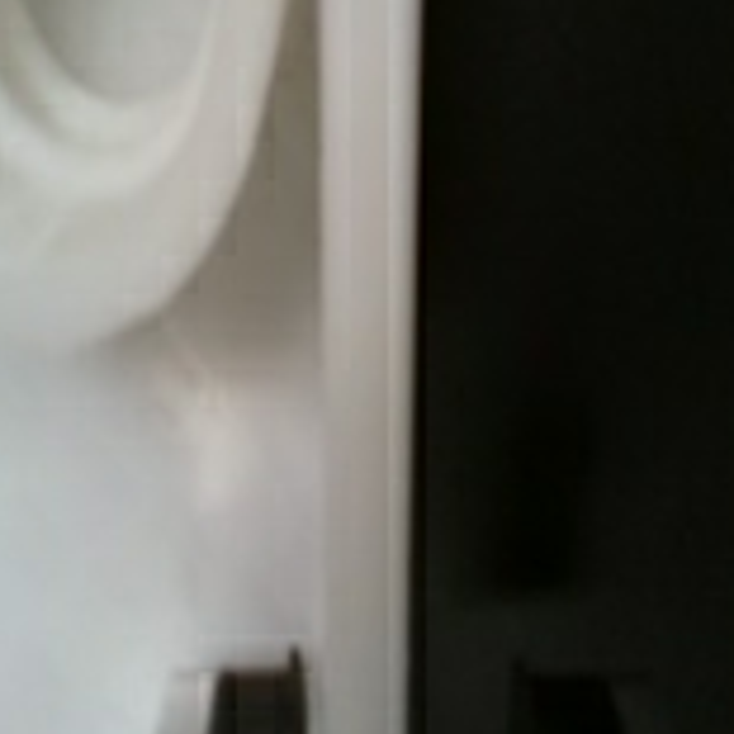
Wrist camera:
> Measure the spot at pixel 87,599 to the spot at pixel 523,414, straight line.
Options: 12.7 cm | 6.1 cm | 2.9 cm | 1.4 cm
6.1 cm
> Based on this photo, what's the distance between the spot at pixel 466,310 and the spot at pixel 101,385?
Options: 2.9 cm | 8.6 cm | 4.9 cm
4.9 cm
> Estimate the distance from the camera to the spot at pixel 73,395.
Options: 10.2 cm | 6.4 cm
10.2 cm
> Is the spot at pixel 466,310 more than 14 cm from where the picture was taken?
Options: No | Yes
No
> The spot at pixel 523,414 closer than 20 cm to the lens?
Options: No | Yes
Yes
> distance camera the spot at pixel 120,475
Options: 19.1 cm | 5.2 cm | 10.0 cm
10.0 cm
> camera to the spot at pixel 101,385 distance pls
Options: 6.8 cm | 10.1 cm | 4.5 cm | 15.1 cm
10.1 cm
